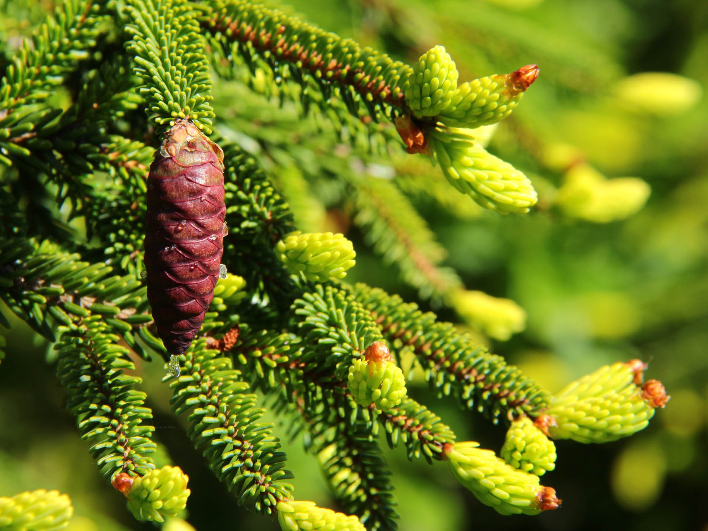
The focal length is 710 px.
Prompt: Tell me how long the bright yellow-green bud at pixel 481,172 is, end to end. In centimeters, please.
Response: 3.3 centimeters

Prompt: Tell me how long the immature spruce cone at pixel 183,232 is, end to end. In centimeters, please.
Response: 5.6 centimeters

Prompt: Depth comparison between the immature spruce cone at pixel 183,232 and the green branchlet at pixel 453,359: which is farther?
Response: the green branchlet

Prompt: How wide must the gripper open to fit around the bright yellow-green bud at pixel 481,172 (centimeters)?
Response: 1.3 centimeters

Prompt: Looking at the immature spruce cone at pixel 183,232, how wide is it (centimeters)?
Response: 1.8 centimeters

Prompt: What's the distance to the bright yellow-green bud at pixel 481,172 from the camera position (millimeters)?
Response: 190 millimeters

